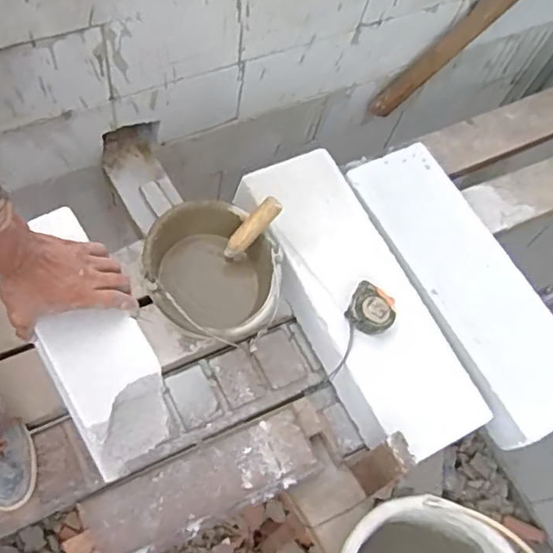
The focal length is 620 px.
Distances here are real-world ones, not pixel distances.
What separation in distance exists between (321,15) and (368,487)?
1.001m

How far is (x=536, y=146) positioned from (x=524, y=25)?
50.1 cm

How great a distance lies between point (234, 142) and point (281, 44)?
363 mm

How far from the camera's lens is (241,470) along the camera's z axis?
110.0cm

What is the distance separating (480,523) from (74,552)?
0.653 m

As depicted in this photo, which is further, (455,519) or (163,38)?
(163,38)

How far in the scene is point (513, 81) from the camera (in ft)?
7.021

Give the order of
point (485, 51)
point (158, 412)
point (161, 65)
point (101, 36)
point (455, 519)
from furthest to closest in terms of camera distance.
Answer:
1. point (485, 51)
2. point (161, 65)
3. point (101, 36)
4. point (455, 519)
5. point (158, 412)

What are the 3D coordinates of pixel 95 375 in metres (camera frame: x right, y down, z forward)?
(-0.192, 0.104, 0.638)

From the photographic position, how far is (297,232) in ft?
3.895

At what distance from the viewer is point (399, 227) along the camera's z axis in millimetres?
1262

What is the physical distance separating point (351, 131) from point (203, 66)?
67.2 centimetres

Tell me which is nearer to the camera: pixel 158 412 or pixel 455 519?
pixel 158 412

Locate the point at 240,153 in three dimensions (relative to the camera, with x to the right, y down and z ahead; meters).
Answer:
(-0.107, -0.349, 1.742)

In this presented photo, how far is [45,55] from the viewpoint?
110.1 centimetres

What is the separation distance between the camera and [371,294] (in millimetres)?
1130

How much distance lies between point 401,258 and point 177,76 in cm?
61.4

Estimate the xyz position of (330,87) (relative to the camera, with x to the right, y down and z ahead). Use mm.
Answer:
(139, -502, 1648)

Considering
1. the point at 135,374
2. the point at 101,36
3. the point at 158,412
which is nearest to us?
the point at 135,374

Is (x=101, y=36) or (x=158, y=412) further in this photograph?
(x=101, y=36)

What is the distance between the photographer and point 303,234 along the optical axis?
3.895 ft

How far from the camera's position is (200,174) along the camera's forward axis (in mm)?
1763

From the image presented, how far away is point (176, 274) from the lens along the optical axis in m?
1.152
